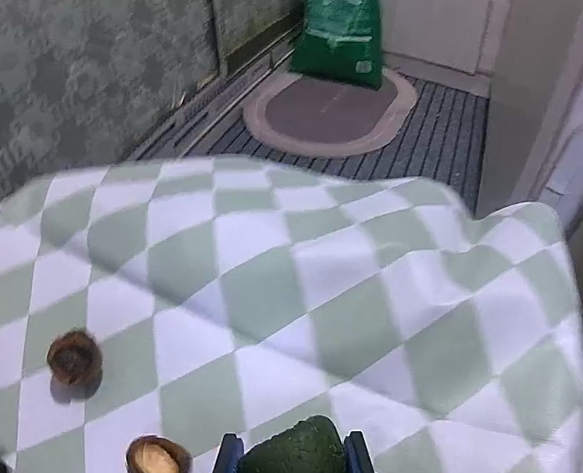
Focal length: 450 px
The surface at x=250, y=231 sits one hundred eighty-one millimetres from the camera.
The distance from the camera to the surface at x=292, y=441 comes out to one hundred two millimetres.
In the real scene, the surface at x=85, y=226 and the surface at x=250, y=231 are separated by seventy-nine millimetres, point to point.
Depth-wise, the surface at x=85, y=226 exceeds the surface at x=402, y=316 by forty-one millimetres.
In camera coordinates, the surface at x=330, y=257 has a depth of one hundred sixty-eight millimetres.
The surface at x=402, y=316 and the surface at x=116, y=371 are one hundred six millimetres apart.
